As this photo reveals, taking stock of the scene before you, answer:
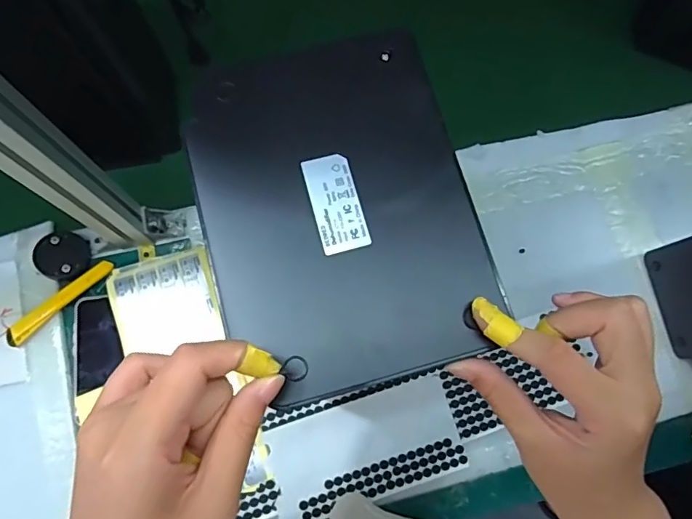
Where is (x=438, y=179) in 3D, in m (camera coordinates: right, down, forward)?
(0.051, -0.044, 0.270)

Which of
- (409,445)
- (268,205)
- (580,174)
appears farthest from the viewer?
(580,174)

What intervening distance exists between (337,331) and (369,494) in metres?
0.374

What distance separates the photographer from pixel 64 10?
1.425 ft

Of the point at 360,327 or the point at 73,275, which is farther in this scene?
the point at 73,275

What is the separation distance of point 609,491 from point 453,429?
12.79 inches

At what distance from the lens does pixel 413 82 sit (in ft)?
0.932

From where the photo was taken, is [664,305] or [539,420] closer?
[539,420]

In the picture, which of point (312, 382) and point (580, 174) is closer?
point (312, 382)

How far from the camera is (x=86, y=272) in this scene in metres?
0.606

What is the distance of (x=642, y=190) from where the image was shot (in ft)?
2.115

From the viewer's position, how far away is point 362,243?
26.0cm

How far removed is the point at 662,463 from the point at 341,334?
56.2 centimetres

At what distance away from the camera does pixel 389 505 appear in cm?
54.9

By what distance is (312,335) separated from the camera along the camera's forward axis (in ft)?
0.818

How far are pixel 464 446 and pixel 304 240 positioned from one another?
409 millimetres

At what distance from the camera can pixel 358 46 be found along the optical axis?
0.289 metres

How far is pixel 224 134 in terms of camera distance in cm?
26.9

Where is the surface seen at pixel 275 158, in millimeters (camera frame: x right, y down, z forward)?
(-38, -55, 270)

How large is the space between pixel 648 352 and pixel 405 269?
12.0 centimetres

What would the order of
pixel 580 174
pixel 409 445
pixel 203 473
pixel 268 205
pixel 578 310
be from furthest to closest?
1. pixel 580 174
2. pixel 409 445
3. pixel 268 205
4. pixel 578 310
5. pixel 203 473

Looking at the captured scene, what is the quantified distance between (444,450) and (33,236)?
1.833 ft

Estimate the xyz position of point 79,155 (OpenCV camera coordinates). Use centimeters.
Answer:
(-24.8, -9.7, 46.1)
